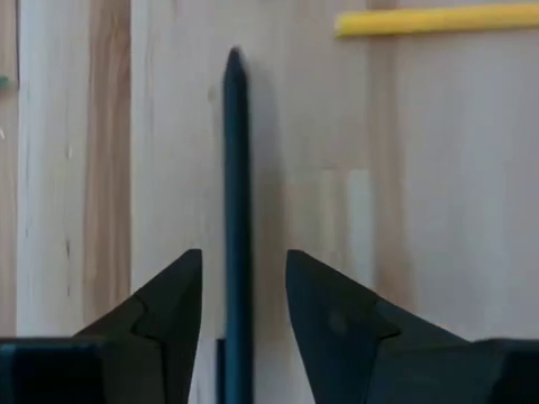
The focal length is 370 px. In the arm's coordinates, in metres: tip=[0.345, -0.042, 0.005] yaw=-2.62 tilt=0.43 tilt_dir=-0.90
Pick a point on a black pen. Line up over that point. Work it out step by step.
Black pen: pixel (236, 203)
Where the gripper would land: (249, 262)
Error right in the picture ≈ -0.004 m
Error up in the picture ≈ 0.021 m
Picture right, in the arm's axes = (cos(yaw), sin(yaw)) = (cos(-2.62), sin(-2.62)) = (-0.867, -0.498)
Picture up, in the arm's axes = (-sin(yaw), cos(yaw)) = (0.498, -0.867)
Move = error right * picture right + error up * picture up = -0.004 * (-0.867, -0.498) + 0.021 * (0.498, -0.867) = (0.014, -0.016) m
Target = tip + move = (0.345, -0.042) + (0.014, -0.016) = (0.359, -0.058) m
Distance to move = sqrt(0.014^2 + (-0.016)^2) = 0.021 m
Lined up before the move (within 0.02 m)? 0.021 >= 0.02, so no
